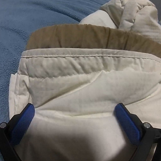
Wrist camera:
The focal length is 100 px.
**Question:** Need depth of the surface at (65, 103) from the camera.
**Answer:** The depth is 10.3 cm.

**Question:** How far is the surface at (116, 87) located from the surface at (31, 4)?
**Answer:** 38.6 cm

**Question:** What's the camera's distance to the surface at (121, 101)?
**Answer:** The surface at (121, 101) sits about 10.8 cm away.

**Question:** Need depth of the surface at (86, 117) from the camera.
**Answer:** Maybe 10.4 cm.

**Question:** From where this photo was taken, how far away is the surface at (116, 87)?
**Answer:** I'd say 10.2 cm.

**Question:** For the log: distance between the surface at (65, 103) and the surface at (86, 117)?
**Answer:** Best guess: 2.9 cm.

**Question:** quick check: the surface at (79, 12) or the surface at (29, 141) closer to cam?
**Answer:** The closer one is the surface at (29, 141).

